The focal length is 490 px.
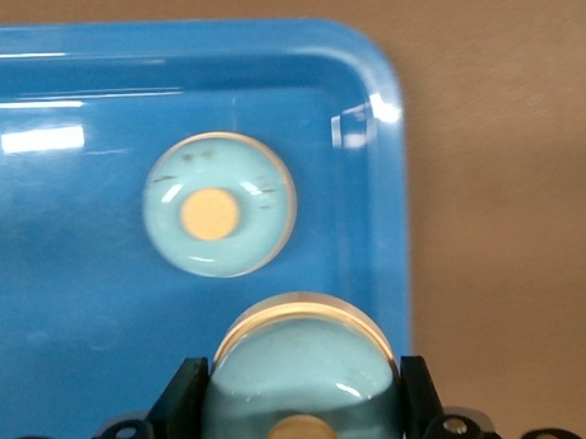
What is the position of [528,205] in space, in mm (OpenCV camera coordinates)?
(114, -7, 230)

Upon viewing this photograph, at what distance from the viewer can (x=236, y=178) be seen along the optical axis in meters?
0.192

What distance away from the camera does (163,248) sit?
20.2cm

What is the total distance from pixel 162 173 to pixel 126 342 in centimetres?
9.0

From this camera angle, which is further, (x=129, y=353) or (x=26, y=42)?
(x=129, y=353)

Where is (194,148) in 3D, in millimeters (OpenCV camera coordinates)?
(-38, -28, 196)

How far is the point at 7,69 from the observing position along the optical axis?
0.647 ft

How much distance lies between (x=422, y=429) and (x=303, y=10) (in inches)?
7.00

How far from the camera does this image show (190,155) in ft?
0.637

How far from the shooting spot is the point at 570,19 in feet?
0.714

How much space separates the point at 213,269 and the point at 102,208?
0.215ft

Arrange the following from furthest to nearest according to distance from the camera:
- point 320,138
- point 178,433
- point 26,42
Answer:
point 320,138 → point 26,42 → point 178,433

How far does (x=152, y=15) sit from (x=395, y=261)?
0.150 m

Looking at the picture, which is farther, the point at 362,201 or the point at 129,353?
the point at 129,353

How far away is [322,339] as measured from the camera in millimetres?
135

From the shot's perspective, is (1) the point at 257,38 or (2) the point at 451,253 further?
(2) the point at 451,253

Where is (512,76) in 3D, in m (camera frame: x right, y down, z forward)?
(0.104, -0.067, 0.222)

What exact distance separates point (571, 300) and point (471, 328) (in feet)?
0.172

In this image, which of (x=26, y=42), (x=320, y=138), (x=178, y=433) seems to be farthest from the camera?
(x=320, y=138)

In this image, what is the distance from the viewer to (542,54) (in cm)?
22.0

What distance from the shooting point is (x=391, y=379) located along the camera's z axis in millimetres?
135

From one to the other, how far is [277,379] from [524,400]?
6.79 inches

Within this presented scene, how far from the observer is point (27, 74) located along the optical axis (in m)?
0.202
